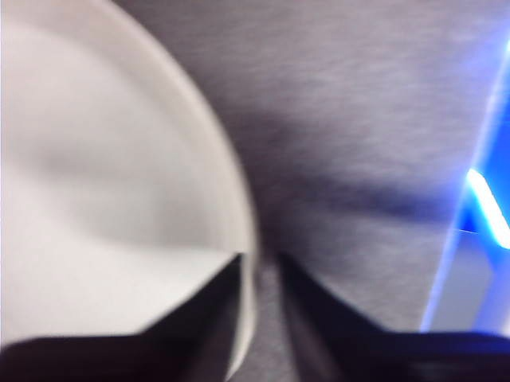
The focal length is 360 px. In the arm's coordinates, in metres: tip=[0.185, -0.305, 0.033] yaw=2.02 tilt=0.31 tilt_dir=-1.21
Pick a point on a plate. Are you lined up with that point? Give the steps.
Plate: pixel (104, 159)
Spot straight below the gripper: (283, 243)
Gap right in the image ≈ -0.074 m
Gap up in the image ≈ 0.032 m
Image right, in the arm's axes = (cos(yaw), sin(yaw)) = (cos(2.02), sin(2.02)) = (-0.434, 0.901)
Image up, in the arm's axes = (-sin(yaw), cos(yaw)) = (-0.901, -0.434)
Move = gap right * image right + gap up * image up = -0.074 * (-0.434, 0.901) + 0.032 * (-0.901, -0.434) = (0.003, -0.081) m
Goal = tip + move = (0.185, -0.305) + (0.003, -0.081) = (0.188, -0.386) m
Length of the move = sqrt(0.003^2 + (-0.081)^2) = 0.081 m
Lined up (within 0.02 m)? 0.081 >= 0.02, so no
